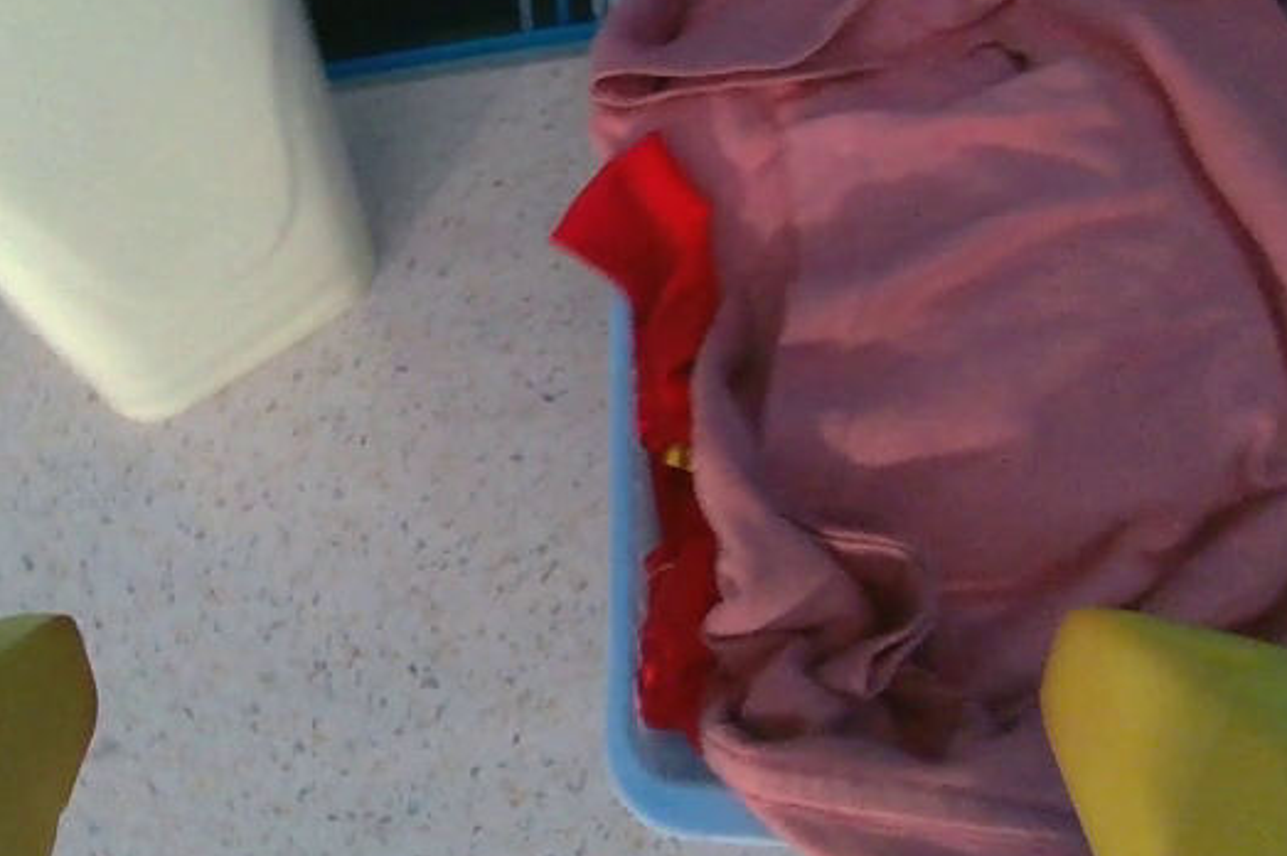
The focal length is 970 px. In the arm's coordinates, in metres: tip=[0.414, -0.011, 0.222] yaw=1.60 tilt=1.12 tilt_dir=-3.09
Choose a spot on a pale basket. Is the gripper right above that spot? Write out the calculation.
Pale basket: pixel (631, 741)
Where the gripper would land: below the image
Offset right in the image ≈ 0.008 m
Offset up in the image ≈ 0.023 m
Image right, in the arm's axes = (cos(yaw), sin(yaw)) = (cos(1.60), sin(1.60)) = (-0.029, 1.000)
Image up, in the arm's axes = (-sin(yaw), cos(yaw)) = (-1.000, -0.029)
Move = offset right * image right + offset up * image up = 0.008 * (-0.029, 1.000) + 0.023 * (-1.000, -0.029) = (-0.023, 0.007) m
New position = tip + move = (0.414, -0.011) + (-0.023, 0.007) = (0.391, -0.004) m
Distance to move = sqrt((-0.023)^2 + 0.007^2) = 0.024 m
Lined up (within 0.02 m)? 0.024 >= 0.02, so no
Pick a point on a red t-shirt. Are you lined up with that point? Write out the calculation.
Red t-shirt: pixel (660, 259)
Where the gripper would land: below the image
Offset right in the image ≈ 0.023 m
Offset up in the image ≈ 0.150 m
Image right, in the arm's axes = (cos(yaw), sin(yaw)) = (cos(1.60), sin(1.60)) = (-0.029, 1.000)
Image up, in the arm's axes = (-sin(yaw), cos(yaw)) = (-1.000, -0.029)
Move = offset right * image right + offset up * image up = 0.023 * (-0.029, 1.000) + 0.150 * (-1.000, -0.029) = (-0.151, 0.019) m
New position = tip + move = (0.414, -0.011) + (-0.151, 0.019) = (0.263, 0.008) m
Distance to move = sqrt((-0.151)^2 + 0.019^2) = 0.152 m
Lined up (within 0.02 m)? 0.152 >= 0.02, so no
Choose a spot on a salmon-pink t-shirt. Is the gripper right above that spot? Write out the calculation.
Salmon-pink t-shirt: pixel (995, 343)
Where the gripper would land: below the image
Offset right in the image ≈ 0.104 m
Offset up in the image ≈ 0.110 m
Image right, in the arm's axes = (cos(yaw), sin(yaw)) = (cos(1.60), sin(1.60)) = (-0.029, 1.000)
Image up, in the arm's axes = (-sin(yaw), cos(yaw)) = (-1.000, -0.029)
Move = offset right * image right + offset up * image up = 0.104 * (-0.029, 1.000) + 0.110 * (-1.000, -0.029) = (-0.113, 0.101) m
New position = tip + move = (0.414, -0.011) + (-0.113, 0.101) = (0.301, 0.090) m
Distance to move = sqrt((-0.113)^2 + 0.101^2) = 0.152 m
Lined up (within 0.02 m)? 0.152 >= 0.02, so no
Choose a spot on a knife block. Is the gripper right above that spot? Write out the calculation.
Knife block: pixel (82, 75)
Where the gripper would land: below the image
Offset right in the image ≈ -0.123 m
Offset up in the image ≈ 0.167 m
Image right, in the arm's axes = (cos(yaw), sin(yaw)) = (cos(1.60), sin(1.60)) = (-0.029, 1.000)
Image up, in the arm's axes = (-sin(yaw), cos(yaw)) = (-1.000, -0.029)
Move = offset right * image right + offset up * image up = -0.123 * (-0.029, 1.000) + 0.167 * (-1.000, -0.029) = (-0.163, -0.128) m
New position = tip + move = (0.414, -0.011) + (-0.163, -0.128) = (0.251, -0.139) m
Distance to move = sqrt((-0.163)^2 + (-0.128)^2) = 0.207 m
Lined up (within 0.02 m)? 0.207 >= 0.02, so no
